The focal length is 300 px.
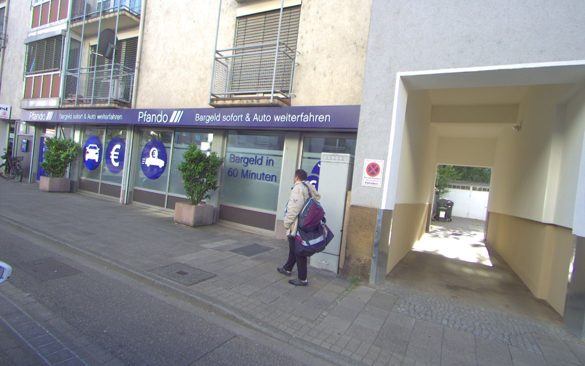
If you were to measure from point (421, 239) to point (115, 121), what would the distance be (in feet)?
34.9

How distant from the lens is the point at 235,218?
7.67 m

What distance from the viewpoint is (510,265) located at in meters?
7.53

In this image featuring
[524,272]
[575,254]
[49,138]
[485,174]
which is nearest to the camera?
[575,254]

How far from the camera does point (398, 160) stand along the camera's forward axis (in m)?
4.71

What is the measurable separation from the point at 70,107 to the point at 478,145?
15812mm

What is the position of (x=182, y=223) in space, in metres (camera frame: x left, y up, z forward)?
(2.70, -0.74, 7.27)

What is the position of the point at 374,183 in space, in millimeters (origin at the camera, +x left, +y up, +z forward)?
(-1228, 109, 4615)

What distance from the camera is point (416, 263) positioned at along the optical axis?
21.3ft

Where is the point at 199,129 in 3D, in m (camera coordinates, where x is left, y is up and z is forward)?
(2.61, 1.63, 8.28)

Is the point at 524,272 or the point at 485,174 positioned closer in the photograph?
the point at 524,272

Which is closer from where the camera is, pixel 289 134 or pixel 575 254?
pixel 575 254

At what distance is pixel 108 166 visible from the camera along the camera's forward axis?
34.1ft

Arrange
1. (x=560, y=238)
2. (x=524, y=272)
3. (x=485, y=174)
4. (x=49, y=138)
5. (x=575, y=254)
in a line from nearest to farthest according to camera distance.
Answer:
(x=575, y=254), (x=560, y=238), (x=524, y=272), (x=49, y=138), (x=485, y=174)

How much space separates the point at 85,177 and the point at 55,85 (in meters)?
3.32

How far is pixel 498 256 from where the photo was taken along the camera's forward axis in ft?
28.7

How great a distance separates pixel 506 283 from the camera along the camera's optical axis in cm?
570

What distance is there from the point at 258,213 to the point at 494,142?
428 inches

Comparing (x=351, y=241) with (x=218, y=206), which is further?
(x=218, y=206)

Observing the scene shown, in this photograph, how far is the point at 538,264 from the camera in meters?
5.17

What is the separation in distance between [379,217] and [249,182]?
396 centimetres

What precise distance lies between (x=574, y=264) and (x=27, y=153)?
59.2ft

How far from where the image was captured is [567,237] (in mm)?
4431
